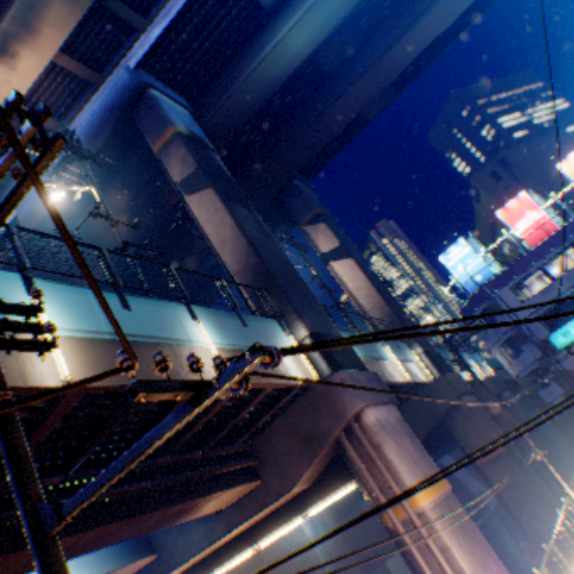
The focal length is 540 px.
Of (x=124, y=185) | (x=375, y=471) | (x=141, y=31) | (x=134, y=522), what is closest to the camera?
(x=134, y=522)

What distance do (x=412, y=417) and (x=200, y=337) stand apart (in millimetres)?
19158

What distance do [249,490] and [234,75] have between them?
19.2m

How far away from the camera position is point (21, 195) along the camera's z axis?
4.75 metres

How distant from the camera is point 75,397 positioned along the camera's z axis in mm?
9597

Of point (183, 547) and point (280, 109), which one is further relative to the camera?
point (280, 109)

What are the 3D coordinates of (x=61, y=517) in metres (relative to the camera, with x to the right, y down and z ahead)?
(-1.61, 1.63, 3.69)

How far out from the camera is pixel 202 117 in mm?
27177

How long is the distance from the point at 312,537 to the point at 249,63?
23877 mm

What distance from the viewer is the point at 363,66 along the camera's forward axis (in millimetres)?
30869

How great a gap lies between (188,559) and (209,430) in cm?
600

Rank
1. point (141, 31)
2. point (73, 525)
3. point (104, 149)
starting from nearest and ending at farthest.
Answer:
point (73, 525), point (141, 31), point (104, 149)

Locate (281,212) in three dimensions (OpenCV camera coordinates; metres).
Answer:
(-0.59, -5.10, 37.17)

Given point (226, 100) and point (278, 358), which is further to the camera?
point (226, 100)

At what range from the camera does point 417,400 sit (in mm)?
29915

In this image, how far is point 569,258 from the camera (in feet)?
149

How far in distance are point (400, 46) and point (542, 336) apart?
85.3ft

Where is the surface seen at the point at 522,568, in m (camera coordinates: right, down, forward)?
(22.55, 27.55, 56.58)

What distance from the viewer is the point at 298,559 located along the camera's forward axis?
27.9 meters

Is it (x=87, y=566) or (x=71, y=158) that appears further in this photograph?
(x=71, y=158)

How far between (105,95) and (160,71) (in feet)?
9.41

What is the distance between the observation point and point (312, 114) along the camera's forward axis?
1260 inches

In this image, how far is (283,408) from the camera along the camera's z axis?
63.0 feet
